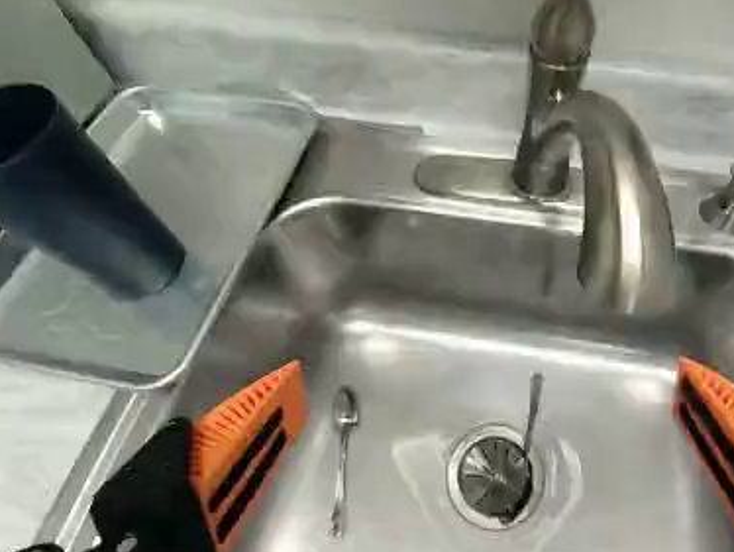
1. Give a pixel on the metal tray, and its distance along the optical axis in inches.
(234,167), 21.6 inches
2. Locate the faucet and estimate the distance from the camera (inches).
(625,226), 8.0 inches
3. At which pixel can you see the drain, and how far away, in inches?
(491,478), 20.9 inches
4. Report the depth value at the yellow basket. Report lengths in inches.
Not in the image.
